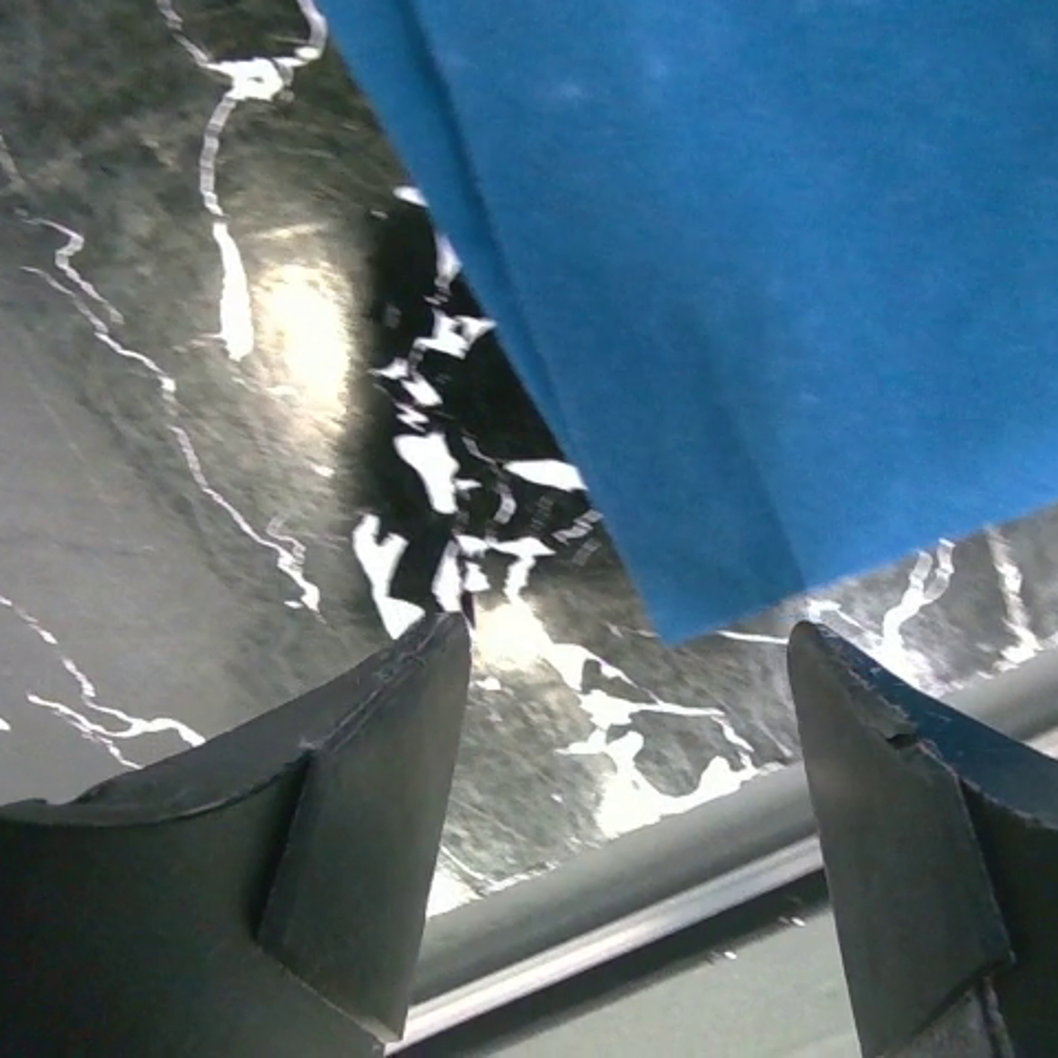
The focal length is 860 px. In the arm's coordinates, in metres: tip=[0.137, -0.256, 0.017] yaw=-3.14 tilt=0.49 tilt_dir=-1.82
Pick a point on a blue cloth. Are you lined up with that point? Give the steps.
Blue cloth: at (849, 281)
Going straight down, the gripper lands at: (623, 621)
Offset right in the picture: about 0.035 m
Offset up in the picture: about 0.061 m
Picture right, in the arm's axes = (cos(yaw), sin(yaw)) = (cos(-3.14), sin(-3.14)) = (-1.000, -0.002)
Picture up, in the arm's axes = (-sin(yaw), cos(yaw)) = (0.002, -1.000)
Move = offset right * picture right + offset up * picture up = 0.035 * (-1.000, -0.002) + 0.061 * (0.002, -1.000) = (-0.035, -0.061) m
Target = tip + move = (0.137, -0.256) + (-0.035, -0.061) = (0.102, -0.317) m
Length of the move = sqrt((-0.035)^2 + (-0.061)^2) = 0.070 m
Lined up (within 0.02 m)? 0.070 >= 0.02, so no
